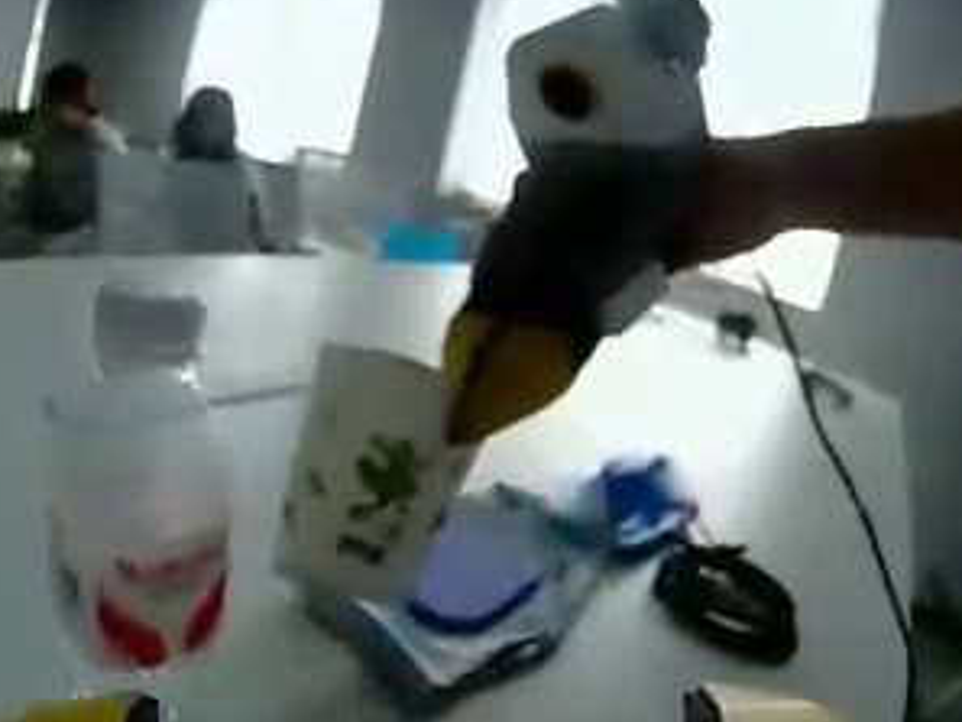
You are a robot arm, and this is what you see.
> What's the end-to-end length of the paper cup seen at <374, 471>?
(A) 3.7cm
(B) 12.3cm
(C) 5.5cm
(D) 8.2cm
D
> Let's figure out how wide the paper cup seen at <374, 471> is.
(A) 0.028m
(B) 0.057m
B
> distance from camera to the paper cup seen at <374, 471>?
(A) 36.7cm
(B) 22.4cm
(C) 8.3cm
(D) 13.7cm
B
